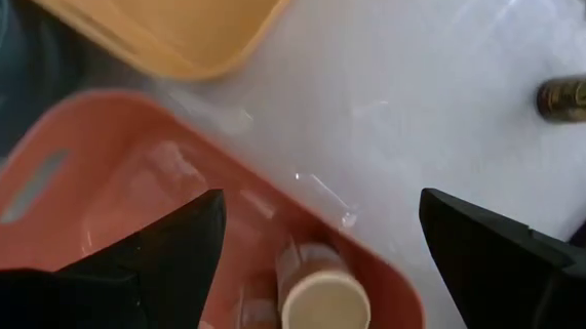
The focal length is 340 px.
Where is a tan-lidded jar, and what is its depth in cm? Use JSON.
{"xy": [322, 296], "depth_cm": 22.3}
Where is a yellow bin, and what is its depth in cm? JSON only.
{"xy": [181, 14], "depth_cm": 31.2}
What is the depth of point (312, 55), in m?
0.326
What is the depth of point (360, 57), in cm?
33.0
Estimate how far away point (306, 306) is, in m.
0.223
